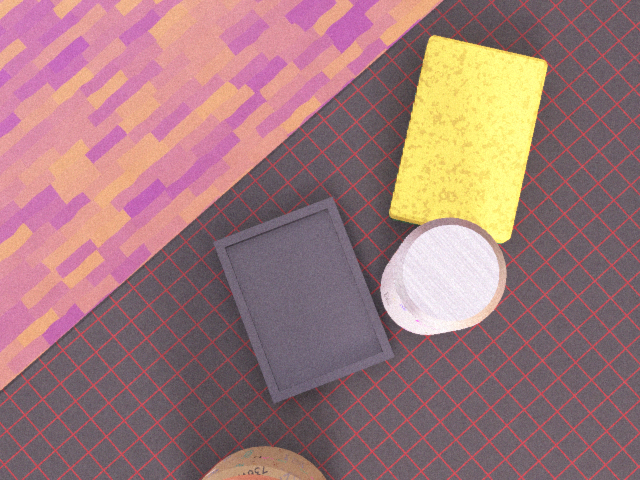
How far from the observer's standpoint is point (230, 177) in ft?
4.99

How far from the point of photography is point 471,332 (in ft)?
2.23

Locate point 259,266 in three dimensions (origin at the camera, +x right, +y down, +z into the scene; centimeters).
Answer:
(-3.5, 1.5, 68.1)

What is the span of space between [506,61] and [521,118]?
0.03 meters

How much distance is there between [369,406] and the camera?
0.68 m

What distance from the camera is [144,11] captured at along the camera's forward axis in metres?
1.54

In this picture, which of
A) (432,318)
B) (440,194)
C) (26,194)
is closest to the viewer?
(432,318)

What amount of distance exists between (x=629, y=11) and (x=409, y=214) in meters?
0.18

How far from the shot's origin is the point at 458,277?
0.55 m

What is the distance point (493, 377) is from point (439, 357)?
33 mm

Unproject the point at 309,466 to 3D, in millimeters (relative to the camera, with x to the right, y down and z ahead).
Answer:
(-6, 123, 639)

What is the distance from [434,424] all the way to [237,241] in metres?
0.15

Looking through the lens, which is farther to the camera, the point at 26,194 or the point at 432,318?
the point at 26,194

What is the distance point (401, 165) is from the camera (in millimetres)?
666

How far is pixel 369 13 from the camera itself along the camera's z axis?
1.54 meters

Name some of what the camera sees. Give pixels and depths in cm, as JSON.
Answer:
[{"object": "tray", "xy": [303, 299], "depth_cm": 67.9}, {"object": "sponge", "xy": [468, 136], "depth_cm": 66.6}]

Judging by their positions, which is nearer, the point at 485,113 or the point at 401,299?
the point at 401,299

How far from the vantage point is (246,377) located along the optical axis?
67.8 centimetres
